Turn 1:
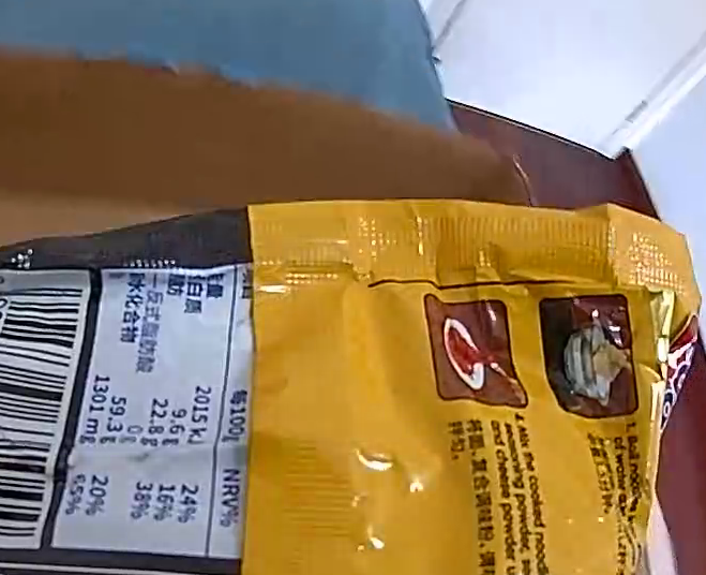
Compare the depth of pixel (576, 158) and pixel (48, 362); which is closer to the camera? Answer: Pixel (48, 362)
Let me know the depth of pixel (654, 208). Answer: 2043 millimetres
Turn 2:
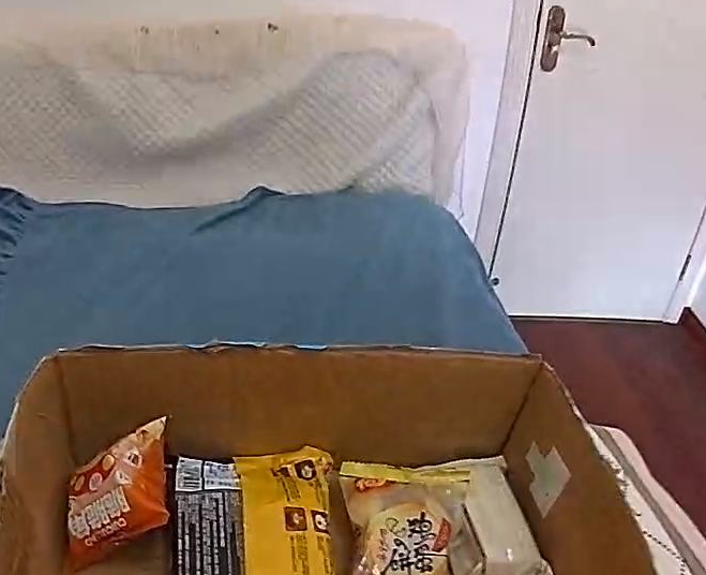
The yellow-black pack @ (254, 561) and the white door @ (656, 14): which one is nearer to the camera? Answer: The yellow-black pack
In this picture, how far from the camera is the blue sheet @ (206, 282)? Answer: 1254 millimetres
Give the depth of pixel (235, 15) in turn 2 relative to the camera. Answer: 1429 millimetres
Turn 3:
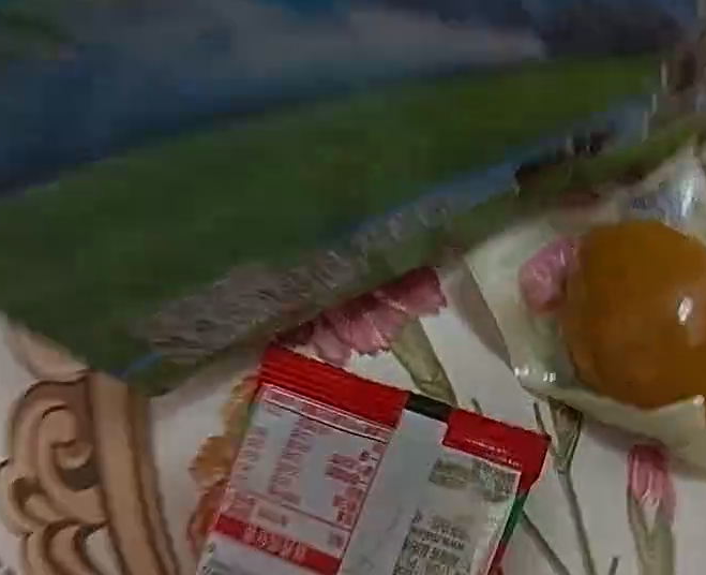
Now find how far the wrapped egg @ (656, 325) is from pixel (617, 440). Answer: 30 millimetres
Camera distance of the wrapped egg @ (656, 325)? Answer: 105 millimetres
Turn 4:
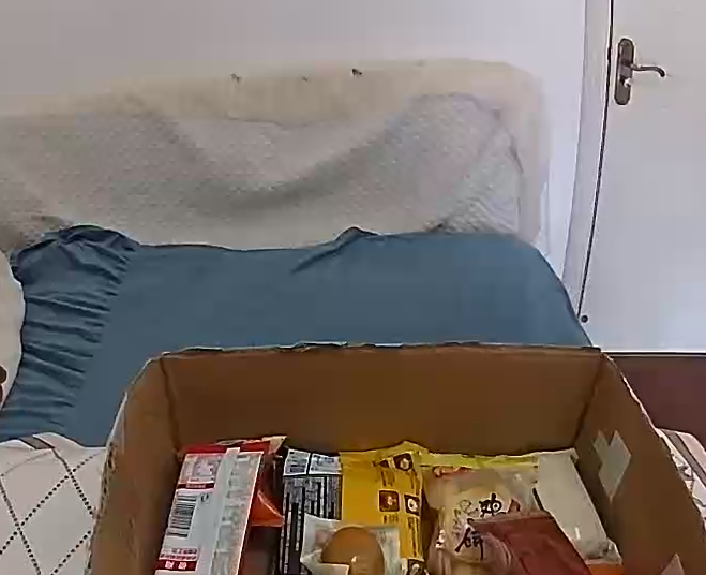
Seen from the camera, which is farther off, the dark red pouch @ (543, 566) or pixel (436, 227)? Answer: Pixel (436, 227)
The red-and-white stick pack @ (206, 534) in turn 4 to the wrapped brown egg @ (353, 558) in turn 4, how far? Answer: 91 millimetres
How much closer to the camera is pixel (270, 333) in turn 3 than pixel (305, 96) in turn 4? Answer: 1395 millimetres
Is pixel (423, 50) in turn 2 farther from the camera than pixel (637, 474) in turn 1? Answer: Yep
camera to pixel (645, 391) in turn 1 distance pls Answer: 95 millimetres
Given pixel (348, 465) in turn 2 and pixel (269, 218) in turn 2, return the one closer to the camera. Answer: Pixel (348, 465) in turn 2
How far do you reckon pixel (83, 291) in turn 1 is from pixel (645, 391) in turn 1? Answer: 86 millimetres
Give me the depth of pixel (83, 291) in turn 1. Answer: 90 millimetres
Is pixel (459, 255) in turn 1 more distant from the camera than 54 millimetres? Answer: Yep
